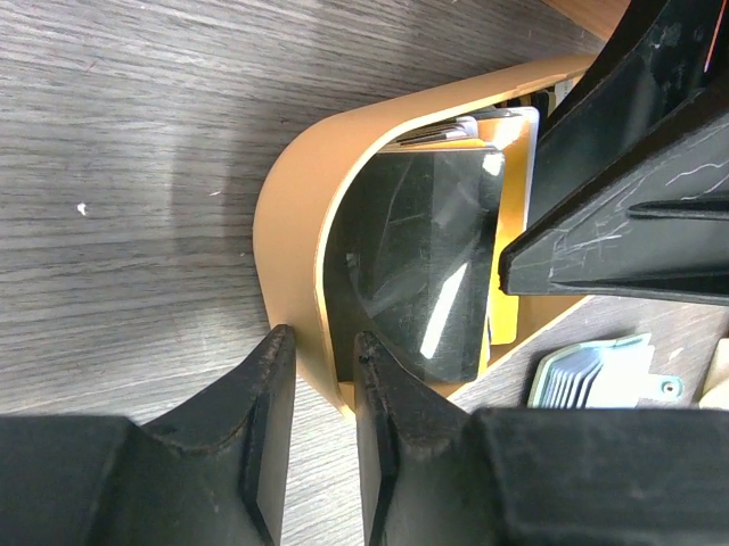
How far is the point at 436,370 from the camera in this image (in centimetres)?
16.7

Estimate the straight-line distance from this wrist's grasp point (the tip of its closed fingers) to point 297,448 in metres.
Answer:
0.07

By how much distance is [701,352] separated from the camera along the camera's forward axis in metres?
0.56

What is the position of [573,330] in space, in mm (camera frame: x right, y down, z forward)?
(137, 38, 333)

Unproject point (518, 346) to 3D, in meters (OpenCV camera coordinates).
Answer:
(0.062, 0.030, 0.202)

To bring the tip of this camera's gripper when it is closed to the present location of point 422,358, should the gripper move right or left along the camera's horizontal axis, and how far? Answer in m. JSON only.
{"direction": "right", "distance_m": 0.032}

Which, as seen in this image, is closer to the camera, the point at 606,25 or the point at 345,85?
the point at 345,85

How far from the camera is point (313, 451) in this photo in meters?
0.20

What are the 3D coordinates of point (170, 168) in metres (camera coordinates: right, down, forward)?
(-0.054, -0.029, 0.133)

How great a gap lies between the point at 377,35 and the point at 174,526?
16.1cm

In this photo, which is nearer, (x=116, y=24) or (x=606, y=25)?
(x=116, y=24)

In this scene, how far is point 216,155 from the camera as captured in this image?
14.1 centimetres

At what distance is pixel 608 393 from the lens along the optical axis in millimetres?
356

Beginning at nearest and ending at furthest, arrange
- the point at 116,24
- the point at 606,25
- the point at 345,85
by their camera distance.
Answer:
the point at 116,24, the point at 345,85, the point at 606,25

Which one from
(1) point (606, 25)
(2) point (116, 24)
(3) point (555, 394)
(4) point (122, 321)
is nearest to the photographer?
(2) point (116, 24)

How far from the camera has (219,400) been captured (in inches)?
3.30

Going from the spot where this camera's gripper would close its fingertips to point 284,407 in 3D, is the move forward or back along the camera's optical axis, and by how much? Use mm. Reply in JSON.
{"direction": "back", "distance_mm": 44}

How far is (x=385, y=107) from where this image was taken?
0.15 metres

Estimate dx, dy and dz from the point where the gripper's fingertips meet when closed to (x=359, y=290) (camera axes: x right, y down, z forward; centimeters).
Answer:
(1.1, -1.3, 0.3)

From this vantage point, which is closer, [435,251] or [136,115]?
[136,115]

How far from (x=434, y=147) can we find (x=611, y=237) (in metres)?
0.05

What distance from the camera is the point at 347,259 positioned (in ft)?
0.49

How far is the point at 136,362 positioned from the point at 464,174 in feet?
0.36

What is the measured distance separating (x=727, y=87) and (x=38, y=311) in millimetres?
176

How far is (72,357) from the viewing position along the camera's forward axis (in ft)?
0.43

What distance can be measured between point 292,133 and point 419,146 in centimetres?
4.2

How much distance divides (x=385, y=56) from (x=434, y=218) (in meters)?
0.07
